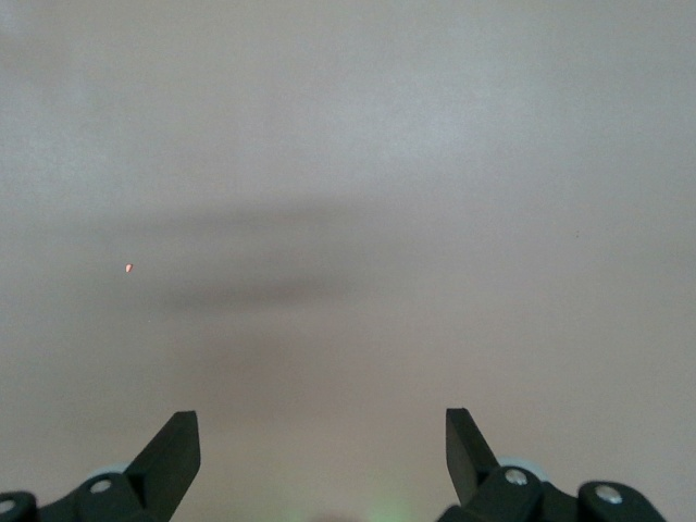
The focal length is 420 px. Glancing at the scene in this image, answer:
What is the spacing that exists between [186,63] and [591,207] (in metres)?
0.585

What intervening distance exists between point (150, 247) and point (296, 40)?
13.87 inches

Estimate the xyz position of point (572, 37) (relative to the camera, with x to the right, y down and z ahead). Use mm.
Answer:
(286, -290, 537)

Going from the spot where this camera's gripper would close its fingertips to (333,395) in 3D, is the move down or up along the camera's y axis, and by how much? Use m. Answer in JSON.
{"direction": "down", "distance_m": 0.148}

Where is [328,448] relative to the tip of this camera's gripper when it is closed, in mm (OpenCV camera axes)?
(-25, 242, 517)

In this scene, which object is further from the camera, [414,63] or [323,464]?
[323,464]

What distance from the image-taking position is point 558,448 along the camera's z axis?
2.212 ft

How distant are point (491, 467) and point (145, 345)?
643mm

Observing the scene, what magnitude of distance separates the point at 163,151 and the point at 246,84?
0.148m

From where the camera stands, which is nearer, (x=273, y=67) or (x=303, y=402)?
(x=273, y=67)

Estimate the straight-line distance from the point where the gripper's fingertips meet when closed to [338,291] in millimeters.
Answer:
457

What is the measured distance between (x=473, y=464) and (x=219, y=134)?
21.83 inches

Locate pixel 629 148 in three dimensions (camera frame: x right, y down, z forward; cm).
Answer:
(37.9, -15.6, 56.7)

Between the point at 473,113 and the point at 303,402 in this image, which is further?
the point at 303,402

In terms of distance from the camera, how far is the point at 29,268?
620 mm

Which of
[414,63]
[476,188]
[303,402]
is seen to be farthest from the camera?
[303,402]

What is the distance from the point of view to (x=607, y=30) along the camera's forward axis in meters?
0.534

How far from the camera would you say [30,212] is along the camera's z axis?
23.66 inches

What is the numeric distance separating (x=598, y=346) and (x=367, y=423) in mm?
375

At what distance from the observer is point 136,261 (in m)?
0.616

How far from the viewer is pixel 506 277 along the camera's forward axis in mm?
612

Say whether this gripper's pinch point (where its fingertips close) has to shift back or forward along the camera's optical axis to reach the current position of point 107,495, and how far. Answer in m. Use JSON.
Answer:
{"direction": "back", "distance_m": 0.064}

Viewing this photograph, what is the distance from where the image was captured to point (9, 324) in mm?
641

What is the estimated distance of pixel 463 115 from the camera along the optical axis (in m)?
0.561

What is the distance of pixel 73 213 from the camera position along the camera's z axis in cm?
60.1

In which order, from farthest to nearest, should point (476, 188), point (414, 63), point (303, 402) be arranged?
point (303, 402) > point (476, 188) > point (414, 63)

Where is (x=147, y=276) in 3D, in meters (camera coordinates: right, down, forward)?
(-0.301, 0.021, 0.621)
